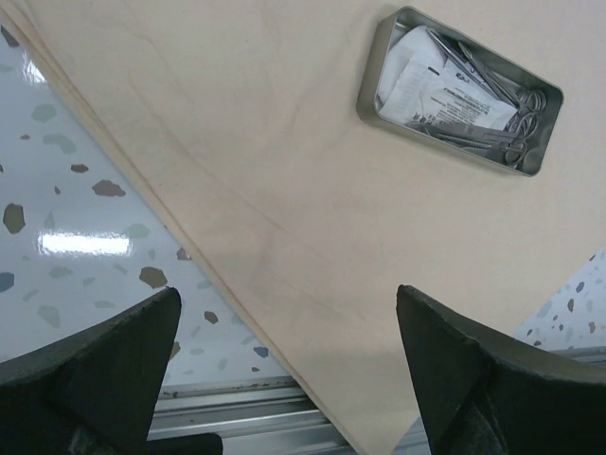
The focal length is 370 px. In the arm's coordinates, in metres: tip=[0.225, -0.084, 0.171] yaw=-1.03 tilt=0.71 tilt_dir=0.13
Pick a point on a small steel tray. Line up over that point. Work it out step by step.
Small steel tray: pixel (404, 19)
Spot straight below the gripper: (232, 222)
Gap right in the picture ≈ 0.145 m
Gap up in the picture ≈ 0.165 m
Picture right, in the arm's axes = (cos(yaw), sin(yaw)) = (cos(-1.03), sin(-1.03)) = (0.515, -0.857)
Picture up, in the arm's axes = (-sin(yaw), cos(yaw)) = (0.857, 0.515)
Move = gap right × picture right + gap up × picture up = 0.145 × (0.515, -0.857) + 0.165 × (0.857, 0.515) = (0.216, -0.039) m
Target = tip + move = (0.225, -0.084) + (0.216, -0.039) = (0.441, -0.123) m
Distance to move = √(0.216² + (-0.039)²) = 0.219 m
Lined up before moving (within 0.02 m)? 0.219 ≥ 0.02, so no
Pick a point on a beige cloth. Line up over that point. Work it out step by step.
Beige cloth: pixel (310, 210)
Spot straight below the gripper: (232, 222)
Gap right in the picture ≈ 0.065 m
Gap up in the picture ≈ 0.008 m
Picture right, in the arm's axes = (cos(yaw), sin(yaw)) = (cos(-1.03), sin(-1.03)) = (0.515, -0.857)
Picture up, in the arm's axes = (-sin(yaw), cos(yaw)) = (0.857, 0.515)
Move = gap right × picture right + gap up × picture up = 0.065 × (0.515, -0.857) + 0.008 × (0.857, 0.515) = (0.040, -0.052) m
Target = tip + move = (0.225, -0.084) + (0.040, -0.052) = (0.265, -0.136) m
Distance to move = √(0.040² + (-0.052)²) = 0.066 m
Lined up before moving (within 0.02 m)? 0.066 ≥ 0.02, so no
